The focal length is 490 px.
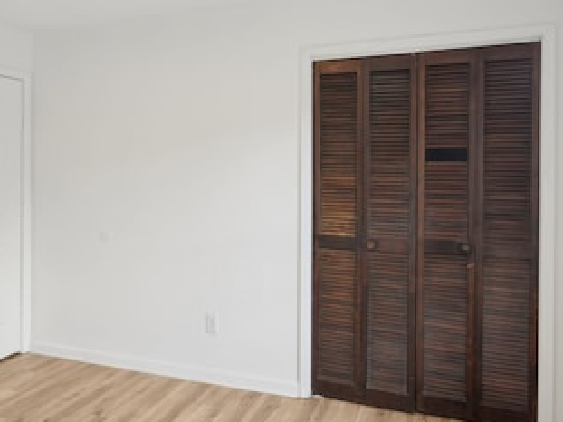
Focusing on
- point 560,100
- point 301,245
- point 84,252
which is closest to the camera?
point 560,100

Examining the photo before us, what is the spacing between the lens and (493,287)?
8.69ft

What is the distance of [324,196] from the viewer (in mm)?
2925

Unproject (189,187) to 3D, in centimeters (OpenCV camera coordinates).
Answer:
(-62, -17, 321)

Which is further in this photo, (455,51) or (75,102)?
(75,102)

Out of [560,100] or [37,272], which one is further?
[37,272]

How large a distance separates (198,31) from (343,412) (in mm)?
2480

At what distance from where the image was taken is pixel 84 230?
354 cm

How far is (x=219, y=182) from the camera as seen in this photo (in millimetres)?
3124

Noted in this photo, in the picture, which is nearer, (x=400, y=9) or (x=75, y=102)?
(x=400, y=9)

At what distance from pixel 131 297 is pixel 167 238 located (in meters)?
0.52

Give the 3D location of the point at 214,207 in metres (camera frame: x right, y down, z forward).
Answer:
(-0.44, -0.04, 3.16)

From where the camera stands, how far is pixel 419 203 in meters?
2.71

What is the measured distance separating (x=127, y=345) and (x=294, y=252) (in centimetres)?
142

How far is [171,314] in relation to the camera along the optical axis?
3.34 meters

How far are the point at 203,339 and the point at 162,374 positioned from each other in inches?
16.0

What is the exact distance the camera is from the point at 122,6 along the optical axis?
2.98m

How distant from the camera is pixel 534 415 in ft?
8.73

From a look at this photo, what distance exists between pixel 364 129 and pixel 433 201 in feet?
1.81

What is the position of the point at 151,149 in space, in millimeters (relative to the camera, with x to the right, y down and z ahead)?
(-902, -436, 3290)

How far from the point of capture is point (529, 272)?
102 inches

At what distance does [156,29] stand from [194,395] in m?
2.38

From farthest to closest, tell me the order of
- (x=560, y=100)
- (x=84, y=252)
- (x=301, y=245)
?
(x=84, y=252)
(x=301, y=245)
(x=560, y=100)
